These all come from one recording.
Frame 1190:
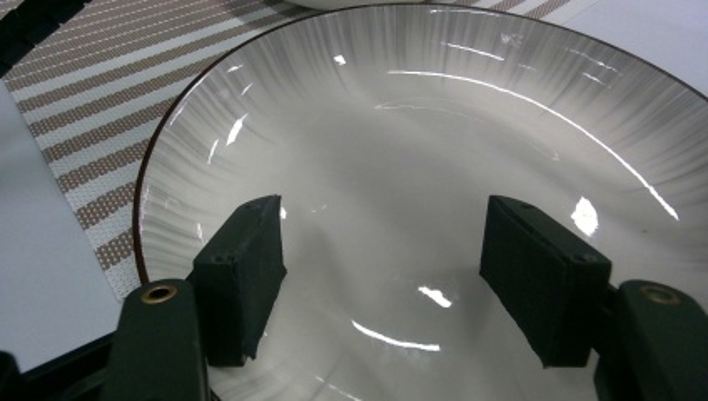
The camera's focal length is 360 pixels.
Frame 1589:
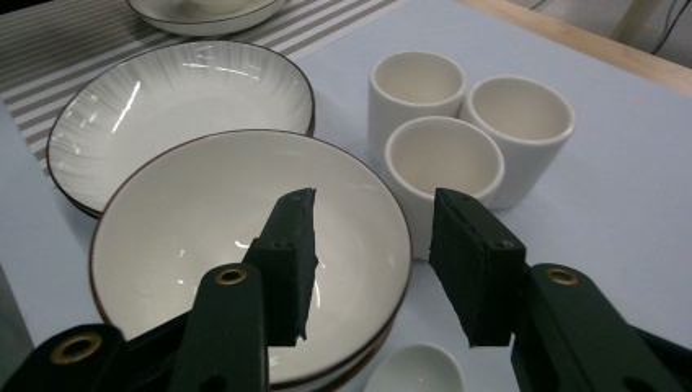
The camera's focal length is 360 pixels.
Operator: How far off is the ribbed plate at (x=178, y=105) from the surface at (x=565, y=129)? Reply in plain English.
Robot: Taking depth into account, the surface at (x=565, y=129) and the ribbed plate at (x=178, y=105) are 283 mm apart.
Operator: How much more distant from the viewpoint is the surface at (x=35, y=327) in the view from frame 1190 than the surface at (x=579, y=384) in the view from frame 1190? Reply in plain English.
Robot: Along the depth axis, the surface at (x=35, y=327) in the view from frame 1190 lies beyond the surface at (x=579, y=384) in the view from frame 1190 by 32 mm.
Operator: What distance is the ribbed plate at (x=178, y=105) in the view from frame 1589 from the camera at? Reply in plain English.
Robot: The ribbed plate at (x=178, y=105) in the view from frame 1589 has a depth from the camera of 295 mm.
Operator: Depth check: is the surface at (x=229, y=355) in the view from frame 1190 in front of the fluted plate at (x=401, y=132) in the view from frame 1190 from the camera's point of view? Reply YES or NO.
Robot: YES.
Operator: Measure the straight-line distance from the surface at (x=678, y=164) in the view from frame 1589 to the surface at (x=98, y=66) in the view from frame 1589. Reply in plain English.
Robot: The real-world distance between the surface at (x=678, y=164) in the view from frame 1589 and the surface at (x=98, y=66) in the view from frame 1589 is approximately 521 mm.
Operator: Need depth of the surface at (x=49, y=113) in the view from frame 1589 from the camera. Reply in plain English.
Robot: Judging by eye, the surface at (x=49, y=113) in the view from frame 1589 is 310 mm from the camera.
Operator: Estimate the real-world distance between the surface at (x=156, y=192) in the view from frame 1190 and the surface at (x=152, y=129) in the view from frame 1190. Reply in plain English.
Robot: Taking depth into account, the surface at (x=156, y=192) in the view from frame 1190 and the surface at (x=152, y=129) in the view from frame 1190 are 87 mm apart.
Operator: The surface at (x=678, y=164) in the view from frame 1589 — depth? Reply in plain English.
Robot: The range from the camera to the surface at (x=678, y=164) in the view from frame 1589 is 272 mm.
